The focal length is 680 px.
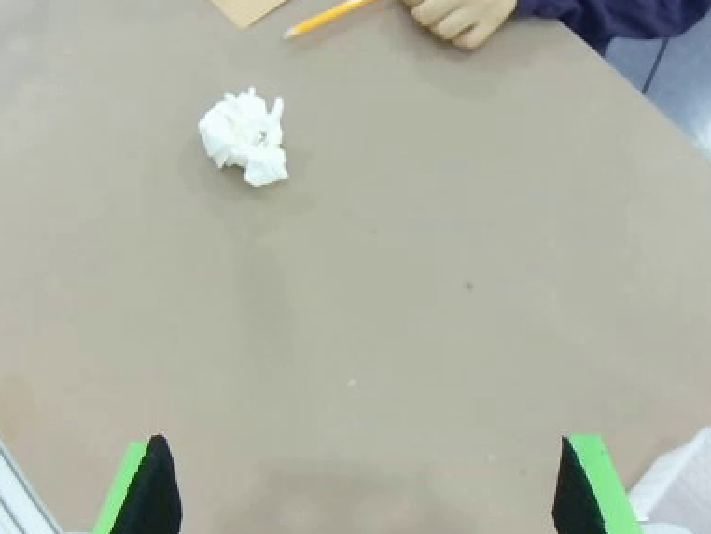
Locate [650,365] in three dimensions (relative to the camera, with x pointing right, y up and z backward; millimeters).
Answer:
(226, -75, -485)

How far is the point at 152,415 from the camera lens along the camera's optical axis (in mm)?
461

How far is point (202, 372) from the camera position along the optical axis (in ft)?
1.550

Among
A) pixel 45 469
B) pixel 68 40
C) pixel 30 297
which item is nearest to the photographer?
pixel 45 469

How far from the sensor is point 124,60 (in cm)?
56.0

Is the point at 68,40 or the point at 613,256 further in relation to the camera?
the point at 68,40

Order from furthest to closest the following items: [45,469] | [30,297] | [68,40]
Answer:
[68,40] → [30,297] → [45,469]

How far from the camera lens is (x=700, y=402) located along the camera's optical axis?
0.475 metres

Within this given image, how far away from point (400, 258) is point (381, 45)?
0.652 feet

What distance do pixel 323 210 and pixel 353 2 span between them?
0.194m

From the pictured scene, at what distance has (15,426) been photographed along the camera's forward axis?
452 millimetres

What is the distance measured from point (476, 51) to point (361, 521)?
401 mm

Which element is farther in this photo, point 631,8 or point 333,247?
point 631,8

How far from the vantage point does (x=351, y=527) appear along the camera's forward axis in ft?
1.444

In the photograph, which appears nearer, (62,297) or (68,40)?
(62,297)

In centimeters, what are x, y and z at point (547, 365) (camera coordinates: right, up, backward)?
(14.1, -7.2, -48.3)

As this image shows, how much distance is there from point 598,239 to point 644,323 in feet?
0.251

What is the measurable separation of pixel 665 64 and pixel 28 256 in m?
1.699

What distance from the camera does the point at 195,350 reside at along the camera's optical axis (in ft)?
1.567

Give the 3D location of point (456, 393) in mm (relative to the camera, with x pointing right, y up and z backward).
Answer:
(71, -89, -474)

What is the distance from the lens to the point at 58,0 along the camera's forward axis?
1.917 feet

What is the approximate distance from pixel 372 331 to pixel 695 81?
62.44 inches

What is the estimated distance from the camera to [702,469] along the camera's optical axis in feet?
1.379
